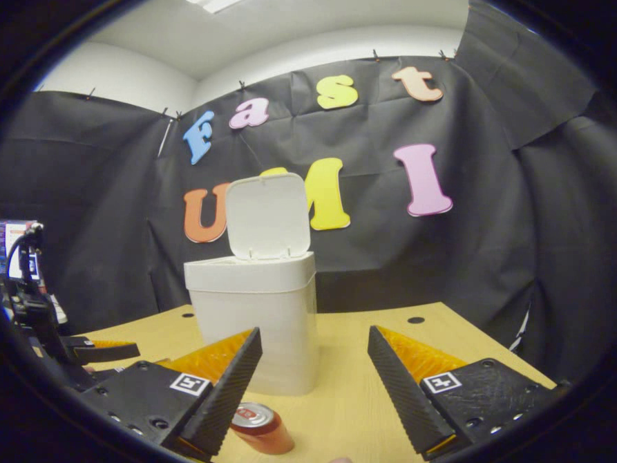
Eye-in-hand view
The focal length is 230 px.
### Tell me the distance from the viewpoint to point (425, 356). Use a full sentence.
The distance from the camera to point (425, 356) is 3.5 inches.

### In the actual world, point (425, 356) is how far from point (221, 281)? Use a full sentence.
The actual distance between point (425, 356) and point (221, 281) is close to 11.3 inches.

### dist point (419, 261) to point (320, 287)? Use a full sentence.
The distance from point (419, 261) to point (320, 287) is 14.8 inches.

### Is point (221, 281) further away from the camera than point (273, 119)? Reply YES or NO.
NO

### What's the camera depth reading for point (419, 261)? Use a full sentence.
The picture puts point (419, 261) at a depth of 27.2 inches.

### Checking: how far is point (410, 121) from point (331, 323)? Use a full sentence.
The distance from point (410, 121) to point (331, 323) is 36.5 inches.

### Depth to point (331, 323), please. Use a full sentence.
Point (331, 323) sits 27.1 inches from the camera.

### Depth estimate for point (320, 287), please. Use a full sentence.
From where the picture was taken, point (320, 287) is about 30.8 inches away.

